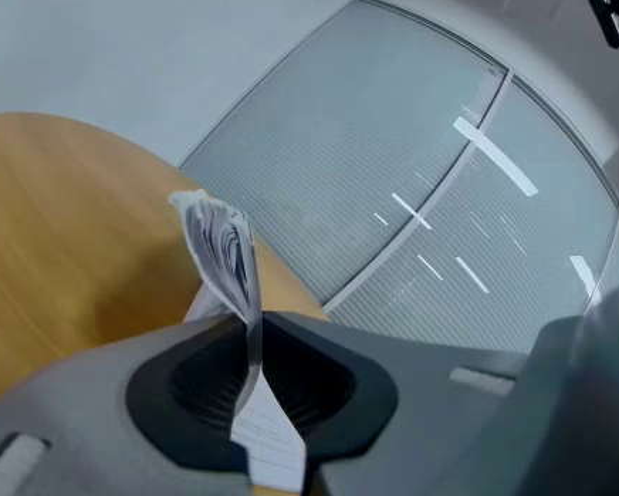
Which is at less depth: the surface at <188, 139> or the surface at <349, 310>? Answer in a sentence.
Of the two, the surface at <188, 139> and the surface at <349, 310>, the one nearest the camera is the surface at <349, 310>.
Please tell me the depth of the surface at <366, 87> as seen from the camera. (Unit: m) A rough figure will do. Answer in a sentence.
In this image, the depth of the surface at <366, 87> is roughly 0.94 metres.
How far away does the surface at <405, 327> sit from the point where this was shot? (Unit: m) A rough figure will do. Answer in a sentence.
The surface at <405, 327> has a depth from the camera of 0.90 metres.
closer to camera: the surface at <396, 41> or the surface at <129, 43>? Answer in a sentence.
Of the two, the surface at <396, 41> and the surface at <129, 43>, the one nearest the camera is the surface at <129, 43>.
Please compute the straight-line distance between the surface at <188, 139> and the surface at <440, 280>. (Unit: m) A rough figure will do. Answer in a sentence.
The surface at <188, 139> and the surface at <440, 280> are 1.56 metres apart.
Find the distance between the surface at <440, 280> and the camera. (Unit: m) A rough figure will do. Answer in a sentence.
From the lens, the surface at <440, 280> is about 0.89 metres away.
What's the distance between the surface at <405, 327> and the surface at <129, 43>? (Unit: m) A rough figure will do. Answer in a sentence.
Between the surface at <405, 327> and the surface at <129, 43>, the distance is 1.75 metres.
